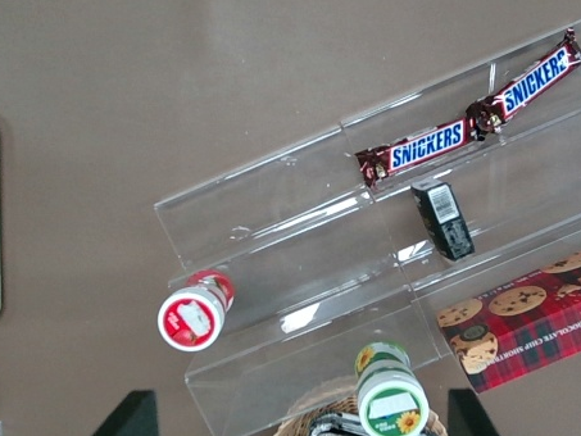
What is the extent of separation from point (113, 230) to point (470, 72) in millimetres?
439

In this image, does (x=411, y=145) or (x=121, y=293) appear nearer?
(x=411, y=145)

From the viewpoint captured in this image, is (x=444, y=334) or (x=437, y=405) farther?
(x=437, y=405)

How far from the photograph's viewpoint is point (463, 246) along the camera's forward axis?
0.440 meters

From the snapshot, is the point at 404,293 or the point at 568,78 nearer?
the point at 404,293

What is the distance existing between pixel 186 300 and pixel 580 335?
0.303 metres

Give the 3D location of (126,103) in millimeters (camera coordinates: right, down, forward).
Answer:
(-179, -126, 582)

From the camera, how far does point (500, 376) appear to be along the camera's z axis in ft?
1.209

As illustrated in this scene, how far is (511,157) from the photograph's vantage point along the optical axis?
0.557m

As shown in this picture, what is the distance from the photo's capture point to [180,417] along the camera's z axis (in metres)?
0.633

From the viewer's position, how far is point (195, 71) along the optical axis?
22.52 inches

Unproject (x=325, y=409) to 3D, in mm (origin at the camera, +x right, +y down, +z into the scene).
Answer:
(38, 212, 560)

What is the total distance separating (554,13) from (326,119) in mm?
277

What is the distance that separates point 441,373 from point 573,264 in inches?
9.82

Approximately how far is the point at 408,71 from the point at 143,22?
29.3cm

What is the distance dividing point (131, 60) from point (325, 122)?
0.220 meters

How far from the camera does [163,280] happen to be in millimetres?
605

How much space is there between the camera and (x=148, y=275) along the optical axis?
0.606 metres

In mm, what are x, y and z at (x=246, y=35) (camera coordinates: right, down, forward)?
(-47, -200, 564)

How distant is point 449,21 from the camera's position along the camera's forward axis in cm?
54.6

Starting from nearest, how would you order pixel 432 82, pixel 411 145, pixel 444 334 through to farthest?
pixel 444 334, pixel 411 145, pixel 432 82

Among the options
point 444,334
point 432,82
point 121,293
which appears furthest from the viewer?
point 121,293

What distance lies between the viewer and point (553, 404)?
59.7cm
